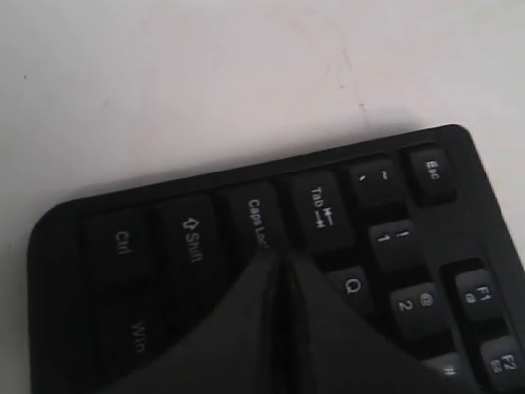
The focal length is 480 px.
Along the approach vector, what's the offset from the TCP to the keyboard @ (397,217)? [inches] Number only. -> 1.1
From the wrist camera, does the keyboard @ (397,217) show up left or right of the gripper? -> right
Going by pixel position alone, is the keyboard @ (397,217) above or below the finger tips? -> above
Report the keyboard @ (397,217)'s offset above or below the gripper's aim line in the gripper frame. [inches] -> 0.5 up
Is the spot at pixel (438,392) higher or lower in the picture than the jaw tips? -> lower
